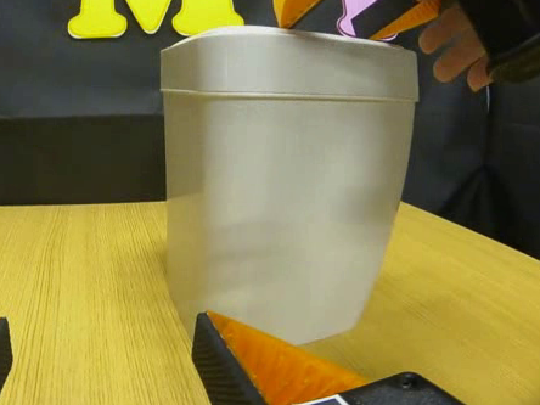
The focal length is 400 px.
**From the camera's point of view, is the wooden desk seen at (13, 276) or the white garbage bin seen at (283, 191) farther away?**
The wooden desk.

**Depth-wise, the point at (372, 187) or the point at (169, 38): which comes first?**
The point at (372, 187).

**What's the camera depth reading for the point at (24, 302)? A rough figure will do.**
30 centimeters.

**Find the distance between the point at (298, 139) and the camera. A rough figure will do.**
24 centimeters.

